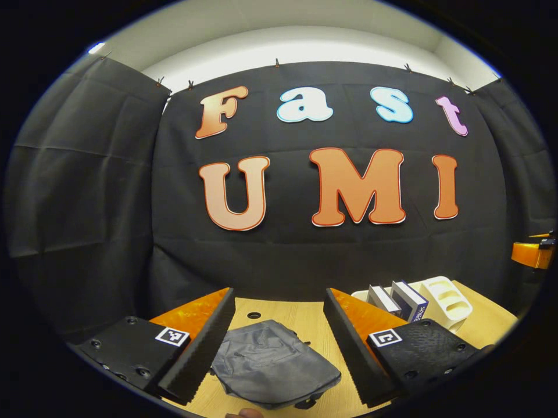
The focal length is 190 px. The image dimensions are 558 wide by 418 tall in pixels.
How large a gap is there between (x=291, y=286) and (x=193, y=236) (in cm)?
53.9

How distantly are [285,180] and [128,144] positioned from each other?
0.875 meters

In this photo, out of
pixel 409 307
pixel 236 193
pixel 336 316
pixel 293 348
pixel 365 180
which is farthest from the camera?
pixel 236 193

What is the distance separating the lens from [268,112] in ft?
2.461

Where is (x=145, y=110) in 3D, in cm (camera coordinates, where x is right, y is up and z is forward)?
(-81.7, 69.4, 75.3)

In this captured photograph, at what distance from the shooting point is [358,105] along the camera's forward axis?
66.6 centimetres

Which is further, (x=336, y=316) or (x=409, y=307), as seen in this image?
(x=409, y=307)

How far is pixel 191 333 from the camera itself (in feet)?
0.233

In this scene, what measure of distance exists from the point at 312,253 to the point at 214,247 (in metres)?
0.448

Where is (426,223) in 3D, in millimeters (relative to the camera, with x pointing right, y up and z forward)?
(619, -67, 595)

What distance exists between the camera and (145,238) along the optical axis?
2.720ft

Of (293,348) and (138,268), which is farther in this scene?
(138,268)

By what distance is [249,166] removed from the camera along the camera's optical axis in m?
0.747

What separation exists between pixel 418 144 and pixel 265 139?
2.280ft

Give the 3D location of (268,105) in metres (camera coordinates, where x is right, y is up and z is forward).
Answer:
(-0.047, 0.551, 0.749)

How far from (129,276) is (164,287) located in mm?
222

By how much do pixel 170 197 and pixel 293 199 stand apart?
639 millimetres

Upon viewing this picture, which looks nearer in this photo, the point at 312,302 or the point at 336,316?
the point at 336,316

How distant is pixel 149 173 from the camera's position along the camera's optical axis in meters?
0.891

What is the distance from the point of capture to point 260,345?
429 millimetres

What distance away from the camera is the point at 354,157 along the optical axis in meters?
0.671

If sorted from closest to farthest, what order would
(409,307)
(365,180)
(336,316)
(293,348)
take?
1. (336,316)
2. (409,307)
3. (293,348)
4. (365,180)

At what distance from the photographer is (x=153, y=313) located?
71.6 centimetres
